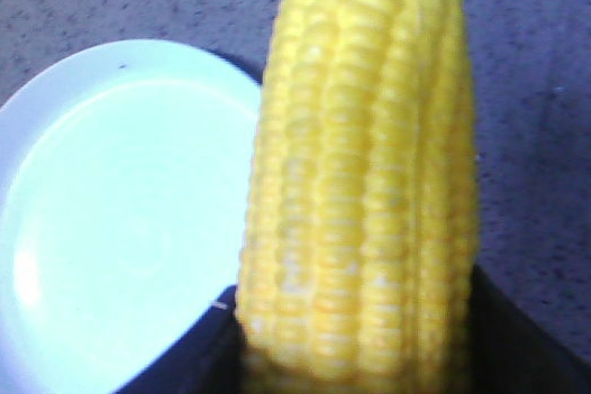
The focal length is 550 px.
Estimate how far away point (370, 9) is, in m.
0.097
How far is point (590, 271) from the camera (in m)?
0.205
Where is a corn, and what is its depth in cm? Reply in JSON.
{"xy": [360, 247], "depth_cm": 8.7}
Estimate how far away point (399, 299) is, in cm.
8.7
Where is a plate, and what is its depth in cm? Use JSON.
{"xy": [123, 146], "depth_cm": 26.0}
